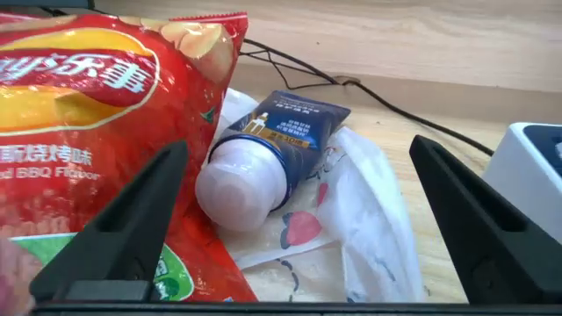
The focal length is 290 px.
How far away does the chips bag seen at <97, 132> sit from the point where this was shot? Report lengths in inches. The chips bag seen at <97, 132> sits about 4.3 inches away.
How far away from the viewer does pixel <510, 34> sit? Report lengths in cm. 39.3 centimeters from the camera.
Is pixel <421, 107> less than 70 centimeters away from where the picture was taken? Yes
